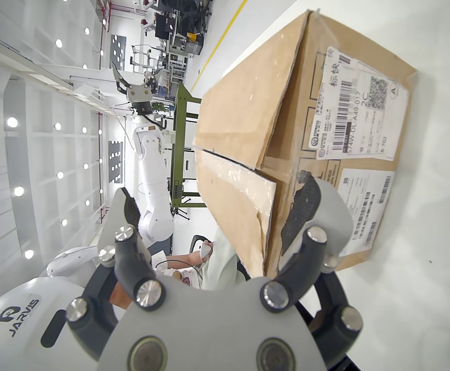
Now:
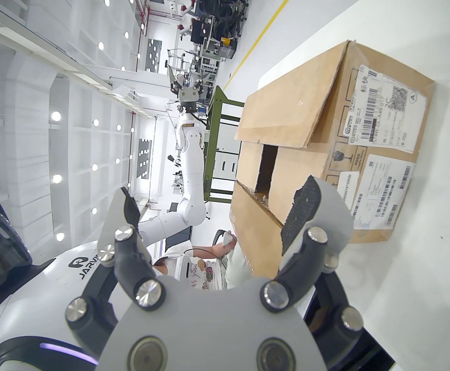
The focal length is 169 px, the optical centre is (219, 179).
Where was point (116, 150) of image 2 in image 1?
[83, 155]
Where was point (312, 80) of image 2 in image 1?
[265, 72]
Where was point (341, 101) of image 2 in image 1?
[304, 101]
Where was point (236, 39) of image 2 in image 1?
[202, 35]
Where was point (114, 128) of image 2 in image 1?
[79, 131]
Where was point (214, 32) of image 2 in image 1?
[180, 28]
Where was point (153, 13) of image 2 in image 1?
[115, 8]
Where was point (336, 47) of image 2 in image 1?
[293, 22]
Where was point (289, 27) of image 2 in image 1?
[255, 21]
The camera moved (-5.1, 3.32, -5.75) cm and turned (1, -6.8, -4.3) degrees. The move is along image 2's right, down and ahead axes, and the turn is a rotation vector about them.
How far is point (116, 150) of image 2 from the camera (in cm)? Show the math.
Match in image 1: (83, 155)
Lens distortion: small
With the camera's turn undone = (83, 155) rotated by (-1, 6.8, 4.3) degrees = (115, 151)
Parallax in x = 115 − 116 = -1 px, too small to triangulate
Depth by eye ≈ 636.2 cm
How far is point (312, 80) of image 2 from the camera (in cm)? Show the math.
Match in image 1: (265, 72)
Lens distortion: too large to triangulate
Depth by eye ≈ 20.1 cm
